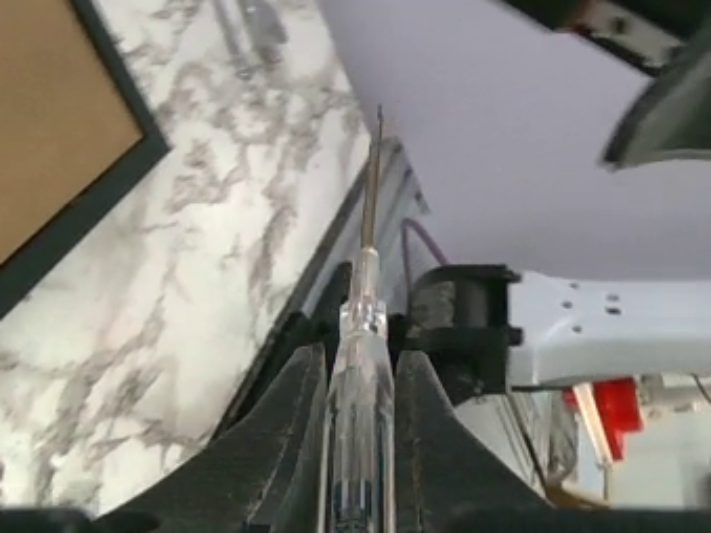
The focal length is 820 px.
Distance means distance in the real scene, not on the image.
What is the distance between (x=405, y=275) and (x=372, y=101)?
6.89 inches

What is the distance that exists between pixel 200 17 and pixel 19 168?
0.222 m

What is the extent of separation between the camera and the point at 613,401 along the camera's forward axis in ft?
4.978

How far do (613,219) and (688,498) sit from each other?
2415mm

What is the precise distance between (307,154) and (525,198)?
279mm

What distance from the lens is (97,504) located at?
388mm

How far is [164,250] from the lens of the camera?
0.470 m

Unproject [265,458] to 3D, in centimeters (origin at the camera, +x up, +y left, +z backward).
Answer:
(-2.2, 1.0, -9.4)

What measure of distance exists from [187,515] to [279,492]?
0.010m

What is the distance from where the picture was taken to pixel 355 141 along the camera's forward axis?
0.758 meters

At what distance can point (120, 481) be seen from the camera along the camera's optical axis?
0.403m

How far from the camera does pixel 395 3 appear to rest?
0.740 m

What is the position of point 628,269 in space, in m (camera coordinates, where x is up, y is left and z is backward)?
(-0.003, -0.290, -0.859)

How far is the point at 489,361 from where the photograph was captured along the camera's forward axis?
1.699 ft

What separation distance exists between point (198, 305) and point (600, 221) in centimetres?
49.2

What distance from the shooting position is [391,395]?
120 millimetres

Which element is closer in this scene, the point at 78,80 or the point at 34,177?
the point at 34,177

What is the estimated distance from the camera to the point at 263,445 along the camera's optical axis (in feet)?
0.320

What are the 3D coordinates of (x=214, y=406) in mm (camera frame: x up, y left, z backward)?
(-81, 81, -485)

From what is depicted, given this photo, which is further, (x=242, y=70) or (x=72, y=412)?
(x=242, y=70)

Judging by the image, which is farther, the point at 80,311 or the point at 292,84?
the point at 292,84

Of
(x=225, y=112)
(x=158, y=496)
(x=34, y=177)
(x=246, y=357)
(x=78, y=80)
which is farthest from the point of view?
(x=225, y=112)

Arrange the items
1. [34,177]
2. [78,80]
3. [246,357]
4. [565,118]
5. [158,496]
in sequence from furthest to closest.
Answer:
[565,118], [246,357], [78,80], [34,177], [158,496]
